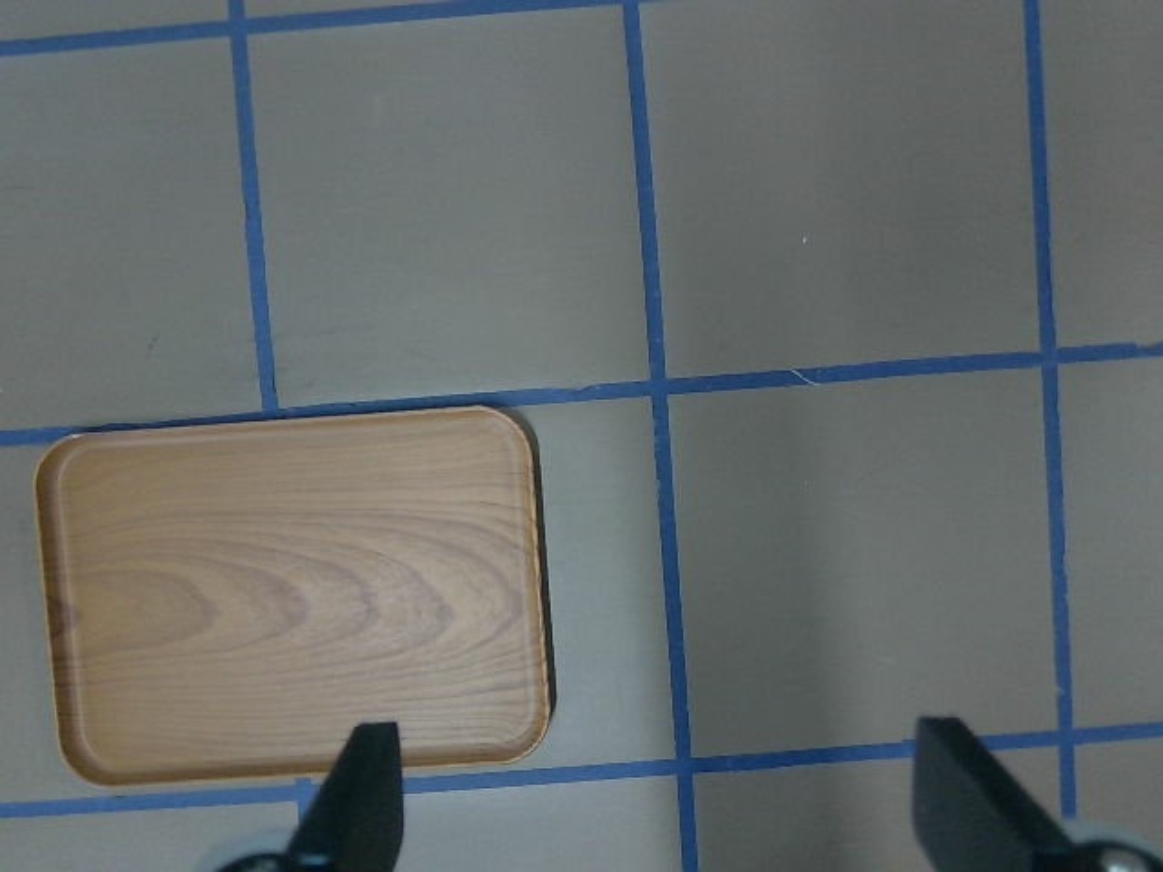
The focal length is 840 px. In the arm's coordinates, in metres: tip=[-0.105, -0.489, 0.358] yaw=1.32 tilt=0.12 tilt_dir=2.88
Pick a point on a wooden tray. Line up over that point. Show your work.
Wooden tray: pixel (268, 585)
Where the gripper would land: (611, 535)
Gap right in the image ≈ -0.217 m
Gap up in the image ≈ -0.028 m
Image right, in the arm's axes = (cos(yaw), sin(yaw)) = (cos(1.32), sin(1.32)) = (0.248, 0.969)
Image up, in the arm's axes = (-sin(yaw), cos(yaw)) = (-0.969, 0.248)
Move = gap right × image right + gap up × image up = -0.217 × (0.248, 0.969) + (-0.028) × (-0.969, 0.248) = (-0.027, -0.217) m
New position = tip + move = (-0.105, -0.489) + (-0.027, -0.217) = (-0.132, -0.706) m
Length of the move = √((-0.027)² + (-0.217)²) = 0.219 m
Lined up already (within 0.02 m)? 0.219 ≥ 0.02, so no
